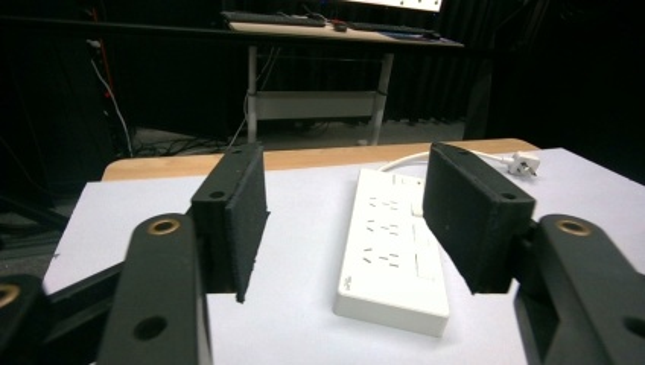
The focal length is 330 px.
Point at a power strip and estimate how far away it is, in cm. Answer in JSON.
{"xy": [390, 294], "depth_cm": 25.7}
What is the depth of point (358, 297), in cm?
25.2
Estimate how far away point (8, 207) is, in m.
1.062
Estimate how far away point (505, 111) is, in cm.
132.0
